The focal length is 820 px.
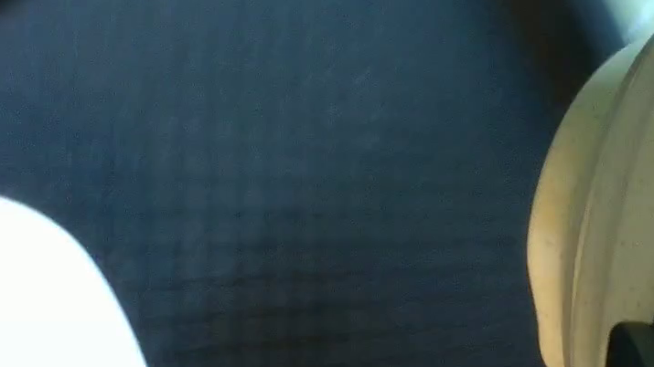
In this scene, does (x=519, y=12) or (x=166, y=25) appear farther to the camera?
(x=519, y=12)

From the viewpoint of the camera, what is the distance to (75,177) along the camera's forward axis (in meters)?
0.248

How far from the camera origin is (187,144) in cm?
27.2

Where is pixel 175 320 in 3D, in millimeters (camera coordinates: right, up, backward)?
(-47, -43, -262)

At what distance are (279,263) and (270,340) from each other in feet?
0.087

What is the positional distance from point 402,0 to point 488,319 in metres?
0.140

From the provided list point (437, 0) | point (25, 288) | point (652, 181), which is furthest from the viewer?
point (437, 0)

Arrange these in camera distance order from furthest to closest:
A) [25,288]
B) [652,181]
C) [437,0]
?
[437,0]
[25,288]
[652,181]

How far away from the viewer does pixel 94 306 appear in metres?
0.239

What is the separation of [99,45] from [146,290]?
0.077 metres

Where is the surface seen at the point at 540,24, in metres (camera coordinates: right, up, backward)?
(0.104, 0.078, -0.398)

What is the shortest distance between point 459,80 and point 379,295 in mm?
105

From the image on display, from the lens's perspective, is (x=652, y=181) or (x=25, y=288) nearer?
(x=652, y=181)

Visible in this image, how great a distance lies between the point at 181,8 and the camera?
276 mm

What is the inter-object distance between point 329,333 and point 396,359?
3.3cm

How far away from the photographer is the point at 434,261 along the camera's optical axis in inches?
13.13

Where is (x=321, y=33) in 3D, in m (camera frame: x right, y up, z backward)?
(-0.002, 0.057, -0.314)

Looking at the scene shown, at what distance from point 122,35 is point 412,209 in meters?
0.132

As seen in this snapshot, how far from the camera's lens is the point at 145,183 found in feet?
0.857

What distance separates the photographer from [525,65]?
38.6cm

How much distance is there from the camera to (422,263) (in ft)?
1.083

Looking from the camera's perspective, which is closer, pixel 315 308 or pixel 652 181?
pixel 652 181

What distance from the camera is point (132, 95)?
0.861 ft
